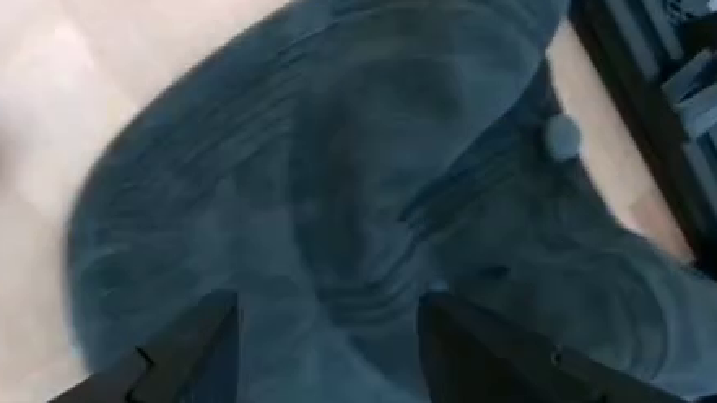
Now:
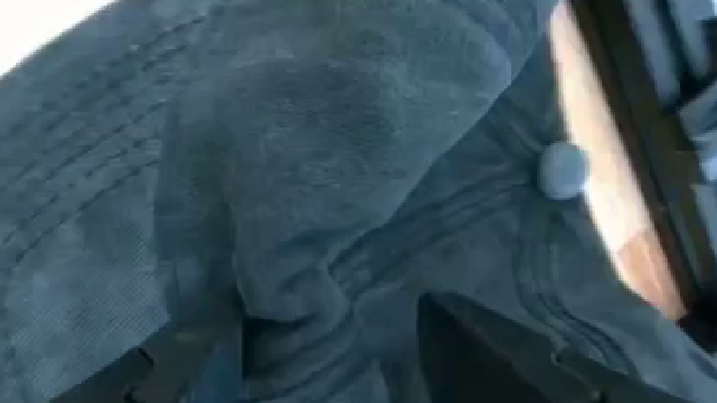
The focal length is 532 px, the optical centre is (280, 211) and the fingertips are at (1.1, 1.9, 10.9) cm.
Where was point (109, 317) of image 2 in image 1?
[256, 245]
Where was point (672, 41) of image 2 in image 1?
[650, 37]
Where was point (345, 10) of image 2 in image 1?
[428, 21]
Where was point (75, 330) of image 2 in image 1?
[232, 254]
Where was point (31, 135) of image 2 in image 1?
[198, 121]
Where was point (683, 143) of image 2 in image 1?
[667, 112]
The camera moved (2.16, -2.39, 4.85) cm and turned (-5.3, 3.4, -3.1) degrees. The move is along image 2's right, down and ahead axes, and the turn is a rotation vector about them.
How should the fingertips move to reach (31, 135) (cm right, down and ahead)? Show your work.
Same point in image 1: (198, 121)
Lens distortion: small
Without the rotation = (198, 121) rotated by (5.3, -3.4, 3.1) degrees = (170, 63)
Disparity in x = 170 − 31 = 139 px
Pixels from centre = 170 − 280 = -110 px
Depth = (focal length × move right − pixels from centre × move ahead) ÷ disparity = (532 × 2.16 − (-110) × 4.85) ÷ 139 = (1149.12 − (-533.5)) ÷ 139 = 1682.62 ÷ 139 = 12.1 cm
Right of the camera = (x − centre x) × depth ÷ focal length = (31 − 280) × 12.1 ÷ 532 = -5.7 cm
Down from the camera = (y − centre y) × depth ÷ focal length = (135 − 211) × 12.1 ÷ 532 = -1.7 cm
From the fingertips = (right, down, depth) − fingertips = (-5.7, -1.7, 12.1) − (1.1, 1.9, 10.9) = (-6.8, -3.6, 1.2) cm
Between the fingers? no
